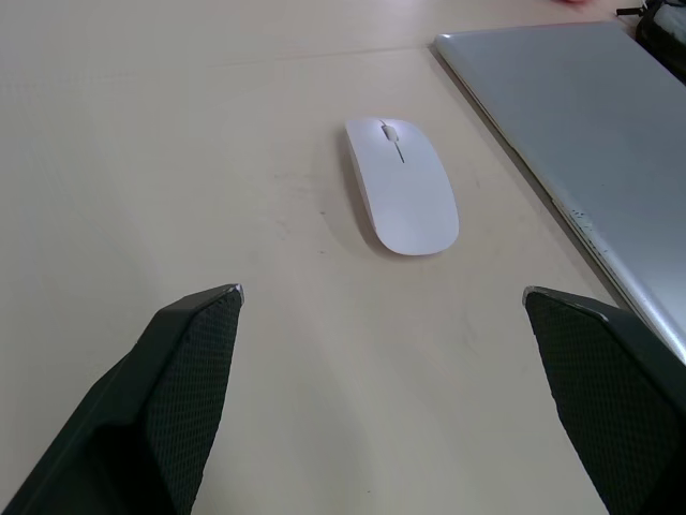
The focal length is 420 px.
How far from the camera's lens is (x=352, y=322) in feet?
0.65

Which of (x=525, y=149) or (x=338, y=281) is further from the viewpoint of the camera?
(x=525, y=149)

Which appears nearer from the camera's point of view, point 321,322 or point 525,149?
point 321,322

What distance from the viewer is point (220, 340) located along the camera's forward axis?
0.283 feet

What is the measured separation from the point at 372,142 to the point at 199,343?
0.718 ft

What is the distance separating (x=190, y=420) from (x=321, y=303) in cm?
13.2

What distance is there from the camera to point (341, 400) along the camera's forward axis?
17.0 centimetres

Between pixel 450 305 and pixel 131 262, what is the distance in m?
0.16

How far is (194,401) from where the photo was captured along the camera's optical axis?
72mm

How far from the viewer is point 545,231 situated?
10.13 inches

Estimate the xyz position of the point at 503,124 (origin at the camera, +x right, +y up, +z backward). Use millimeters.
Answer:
(117, 98, -306)

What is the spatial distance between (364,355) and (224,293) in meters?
0.11

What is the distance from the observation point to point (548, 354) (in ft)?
0.30

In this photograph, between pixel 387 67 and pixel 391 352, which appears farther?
pixel 387 67

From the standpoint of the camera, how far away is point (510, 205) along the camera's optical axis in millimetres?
266

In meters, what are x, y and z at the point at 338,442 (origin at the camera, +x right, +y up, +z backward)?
(-0.002, -0.069, -0.158)

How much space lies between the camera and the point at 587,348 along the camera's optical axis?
0.08 metres

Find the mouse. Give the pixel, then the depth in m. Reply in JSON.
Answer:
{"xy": [402, 185], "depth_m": 0.252}
